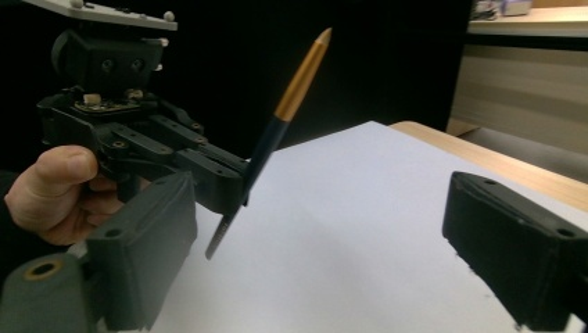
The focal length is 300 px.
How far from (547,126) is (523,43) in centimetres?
52.6

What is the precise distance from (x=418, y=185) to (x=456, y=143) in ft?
0.674

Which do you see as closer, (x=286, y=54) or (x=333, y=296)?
(x=333, y=296)

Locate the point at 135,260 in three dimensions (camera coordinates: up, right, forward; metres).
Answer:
(-0.020, -0.034, 0.064)

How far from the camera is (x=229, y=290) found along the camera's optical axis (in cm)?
30.1

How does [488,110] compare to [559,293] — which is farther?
[488,110]

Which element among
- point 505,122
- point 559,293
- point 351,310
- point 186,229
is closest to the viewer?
point 559,293

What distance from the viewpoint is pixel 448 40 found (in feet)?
3.842

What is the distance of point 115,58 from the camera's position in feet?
0.559

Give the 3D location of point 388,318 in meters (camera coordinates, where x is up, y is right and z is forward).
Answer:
(-0.131, 0.082, 0.257)

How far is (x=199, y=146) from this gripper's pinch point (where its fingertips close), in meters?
0.092

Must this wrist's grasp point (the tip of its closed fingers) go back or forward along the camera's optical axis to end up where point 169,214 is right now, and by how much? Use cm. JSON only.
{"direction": "back", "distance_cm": 3.3}

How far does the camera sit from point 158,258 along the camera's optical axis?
0.243ft

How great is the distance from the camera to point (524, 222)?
0.066 meters

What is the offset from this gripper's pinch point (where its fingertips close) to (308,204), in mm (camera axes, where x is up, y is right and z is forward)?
(-47, 12, 301)

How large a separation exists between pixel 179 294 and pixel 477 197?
30.2 centimetres

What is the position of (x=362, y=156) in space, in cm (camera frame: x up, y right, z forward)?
(1.6, 11.9, 51.8)

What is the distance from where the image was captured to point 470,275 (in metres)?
0.286

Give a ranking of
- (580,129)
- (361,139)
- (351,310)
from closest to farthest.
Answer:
(351,310) → (361,139) → (580,129)

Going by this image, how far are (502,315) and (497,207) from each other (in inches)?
9.57

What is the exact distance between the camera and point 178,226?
0.085 metres

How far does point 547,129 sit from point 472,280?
139.2 centimetres

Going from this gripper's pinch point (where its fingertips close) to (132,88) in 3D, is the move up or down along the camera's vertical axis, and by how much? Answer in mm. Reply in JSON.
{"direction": "up", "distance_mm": 58}

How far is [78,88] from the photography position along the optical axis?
0.182 metres

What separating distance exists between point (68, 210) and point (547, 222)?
0.255 m

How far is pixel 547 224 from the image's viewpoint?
6.4 cm

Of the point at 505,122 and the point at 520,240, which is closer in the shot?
the point at 520,240
